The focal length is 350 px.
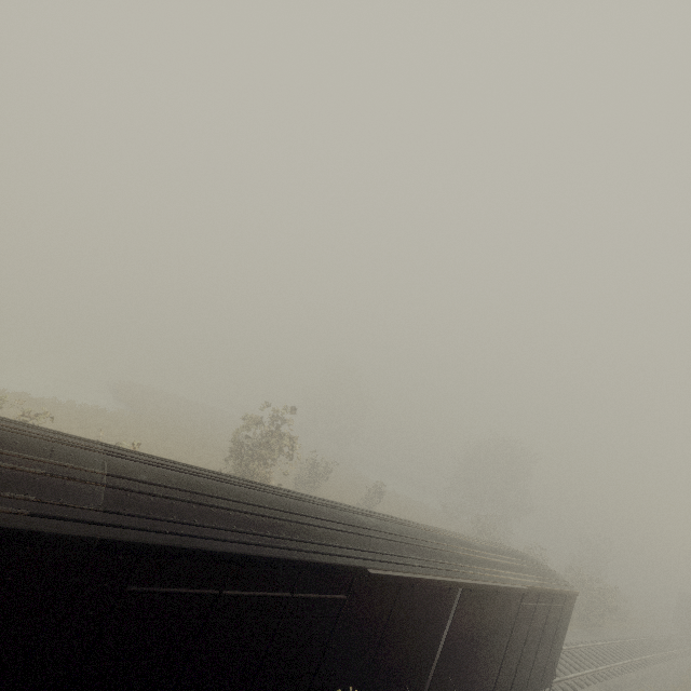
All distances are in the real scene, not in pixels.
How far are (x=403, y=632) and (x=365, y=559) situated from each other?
2.30m

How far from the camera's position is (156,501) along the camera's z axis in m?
5.20

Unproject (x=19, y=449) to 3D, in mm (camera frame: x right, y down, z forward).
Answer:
(-4457, 1427, 4730)

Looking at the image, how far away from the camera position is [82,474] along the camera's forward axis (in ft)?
16.1

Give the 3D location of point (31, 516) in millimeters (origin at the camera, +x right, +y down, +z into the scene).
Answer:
(-3507, 1914, 3863)

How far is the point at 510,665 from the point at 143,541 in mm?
13009

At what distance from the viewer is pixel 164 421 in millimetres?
32219

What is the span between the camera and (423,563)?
8.41m

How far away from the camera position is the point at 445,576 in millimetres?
8383

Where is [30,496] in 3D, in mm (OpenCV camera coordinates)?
(-3729, 1785, 4094)

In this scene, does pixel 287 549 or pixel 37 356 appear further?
pixel 37 356

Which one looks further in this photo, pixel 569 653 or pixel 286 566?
pixel 569 653

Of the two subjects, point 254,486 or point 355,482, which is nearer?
point 254,486

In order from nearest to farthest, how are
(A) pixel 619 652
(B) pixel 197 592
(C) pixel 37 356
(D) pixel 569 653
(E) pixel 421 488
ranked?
(B) pixel 197 592 < (D) pixel 569 653 < (A) pixel 619 652 < (C) pixel 37 356 < (E) pixel 421 488

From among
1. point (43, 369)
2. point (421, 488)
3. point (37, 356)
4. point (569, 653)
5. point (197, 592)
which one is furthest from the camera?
point (421, 488)

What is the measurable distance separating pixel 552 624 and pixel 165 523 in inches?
599

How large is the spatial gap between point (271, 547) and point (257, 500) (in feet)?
4.50

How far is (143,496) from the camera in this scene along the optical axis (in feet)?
16.9
